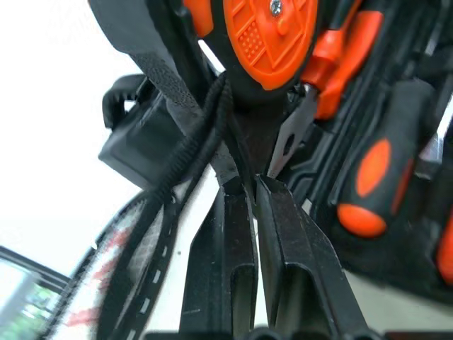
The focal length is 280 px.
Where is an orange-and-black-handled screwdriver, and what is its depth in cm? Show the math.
Pixel: (375, 187)
Edge pixels: (365, 147), (412, 167)
Size in pixels = √((412 − 365)² + (167 − 147)²) = 51 px
Physical size ≈ 2.2 cm
Depth = focal length × physical size / size in pixels = 280 × 2.2 / 51 = 12.1 cm
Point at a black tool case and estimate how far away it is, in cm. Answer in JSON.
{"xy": [397, 258], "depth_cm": 10.5}
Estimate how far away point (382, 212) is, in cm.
11.4
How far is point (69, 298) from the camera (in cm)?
39.8
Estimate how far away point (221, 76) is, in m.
0.071
